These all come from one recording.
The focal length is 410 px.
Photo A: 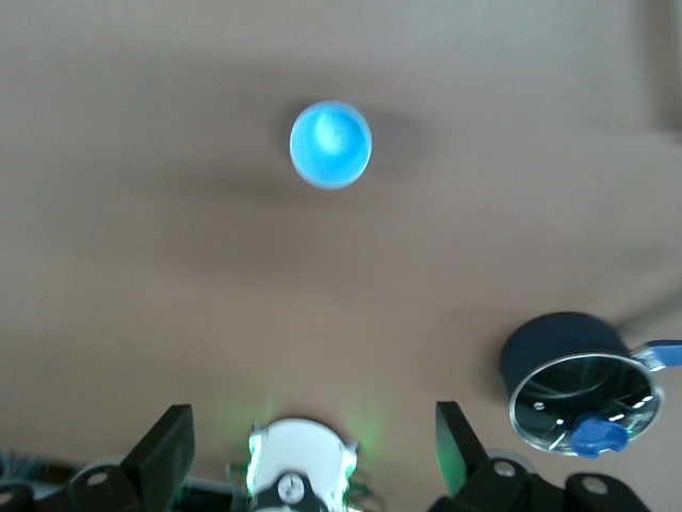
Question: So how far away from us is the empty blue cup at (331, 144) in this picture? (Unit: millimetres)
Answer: 449

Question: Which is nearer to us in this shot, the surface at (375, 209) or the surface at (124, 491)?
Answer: surface at (124, 491)

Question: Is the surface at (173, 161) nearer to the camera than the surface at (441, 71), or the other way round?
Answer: surface at (441, 71)

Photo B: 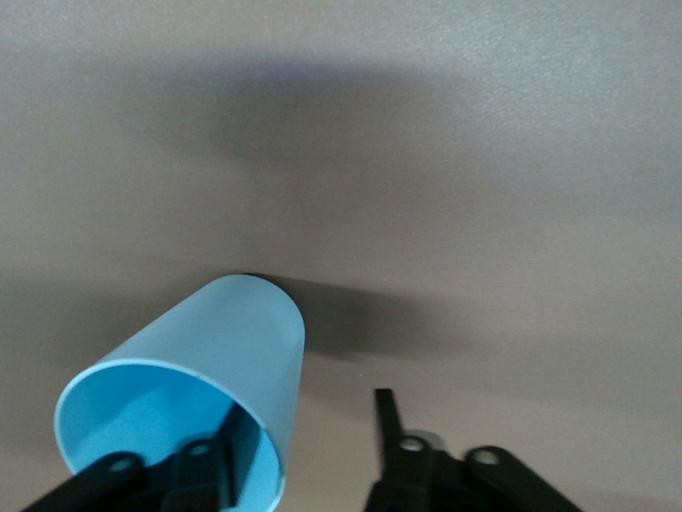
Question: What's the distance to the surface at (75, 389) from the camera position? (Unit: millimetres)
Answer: 136

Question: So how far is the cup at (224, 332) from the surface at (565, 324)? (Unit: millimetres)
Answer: 153

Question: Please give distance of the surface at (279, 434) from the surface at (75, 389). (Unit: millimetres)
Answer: 69

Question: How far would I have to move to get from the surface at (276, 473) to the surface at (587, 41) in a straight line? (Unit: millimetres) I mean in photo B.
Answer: 188

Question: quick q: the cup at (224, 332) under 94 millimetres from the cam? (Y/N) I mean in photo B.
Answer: N.

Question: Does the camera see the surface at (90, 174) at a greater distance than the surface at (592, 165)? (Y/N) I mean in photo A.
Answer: Y.

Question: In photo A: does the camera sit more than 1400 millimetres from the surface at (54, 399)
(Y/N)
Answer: N.

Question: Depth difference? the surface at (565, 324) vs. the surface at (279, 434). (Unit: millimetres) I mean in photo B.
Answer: 58

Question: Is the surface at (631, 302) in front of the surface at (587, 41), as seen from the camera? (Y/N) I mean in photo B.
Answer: N.

